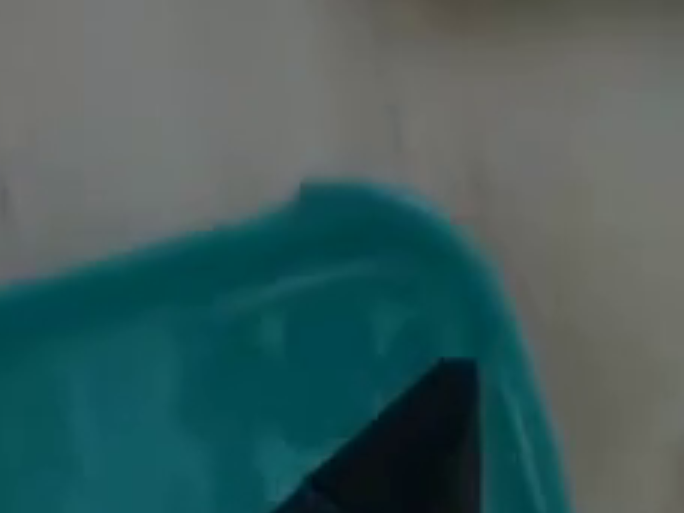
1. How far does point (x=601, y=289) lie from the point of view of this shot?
197 mm
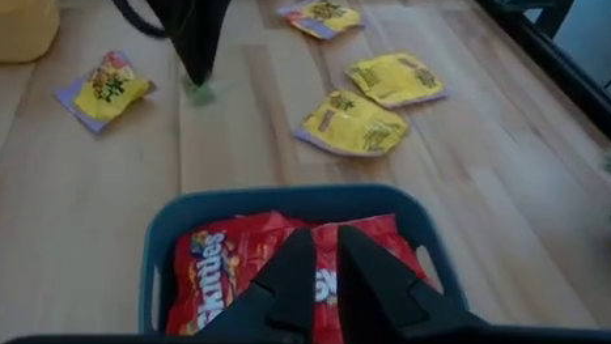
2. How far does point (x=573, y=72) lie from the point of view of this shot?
453 mm
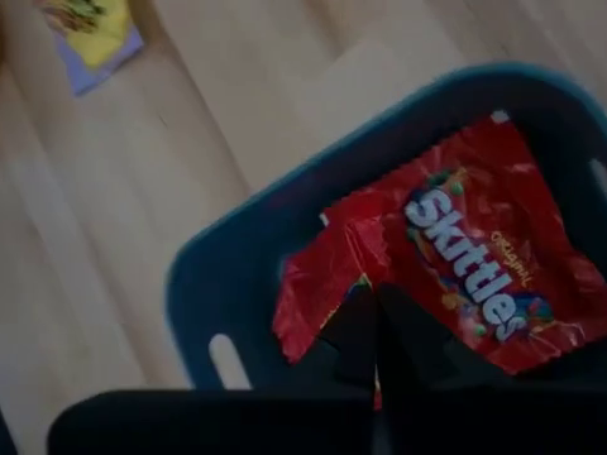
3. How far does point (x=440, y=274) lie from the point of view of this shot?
132 mm
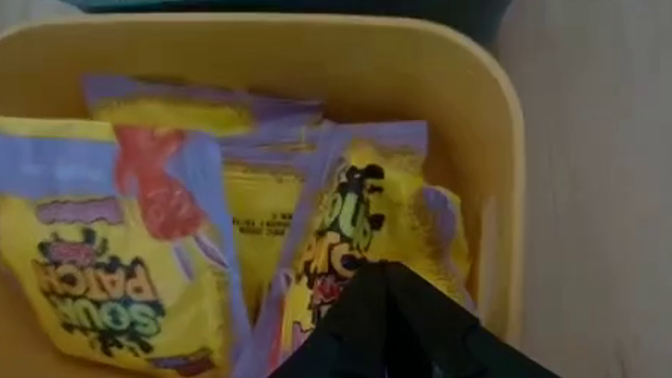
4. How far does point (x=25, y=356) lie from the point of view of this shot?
132 mm
